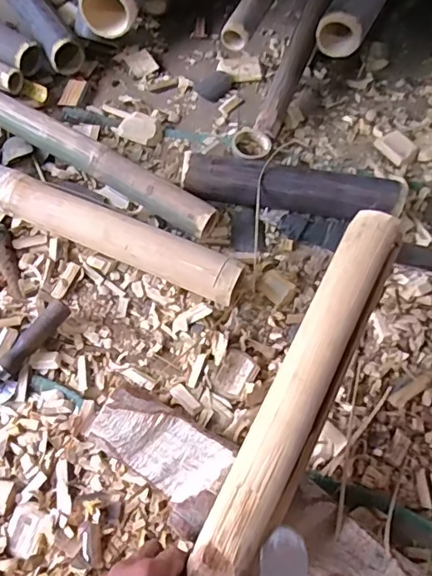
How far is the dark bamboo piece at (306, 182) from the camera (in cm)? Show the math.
Edges: (181, 173), (404, 203)
True span ≈ 28.6 cm
Span in the image = sqrt((404 - 181)^2 + (203 - 173)^2) = 225 px
Focal length ≈ 510 px
Depth = focal length * true span / span in the image = 510 * 28.6 / 225 = 64.8 cm
